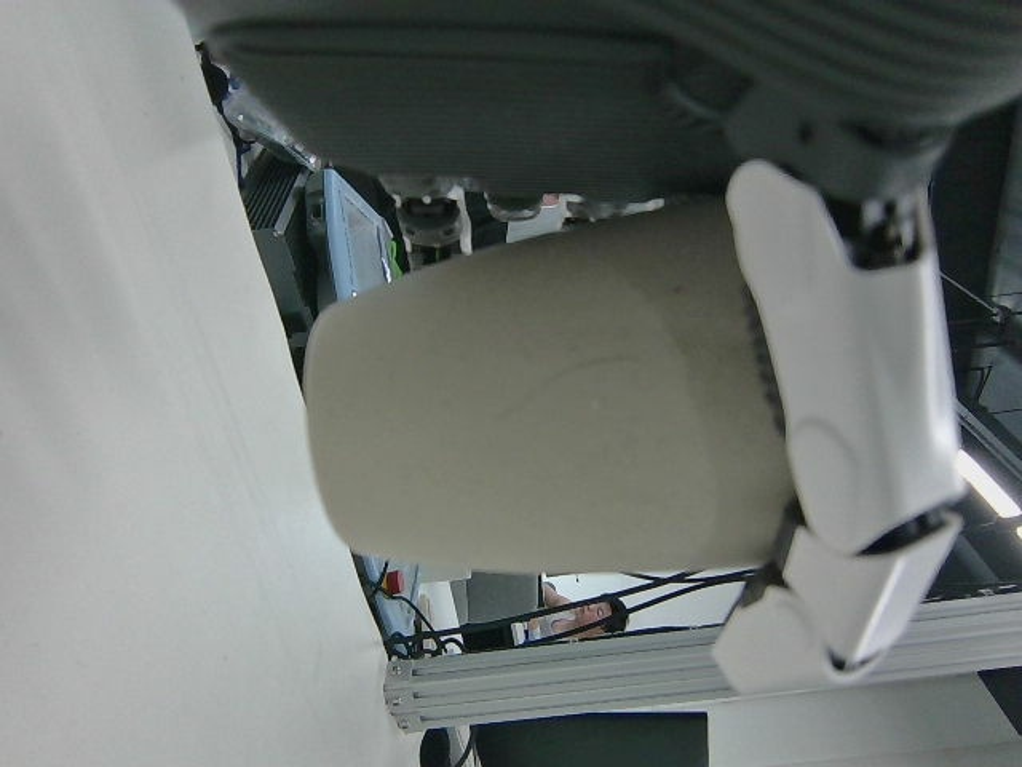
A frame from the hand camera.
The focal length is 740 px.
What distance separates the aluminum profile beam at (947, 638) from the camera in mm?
631 mm
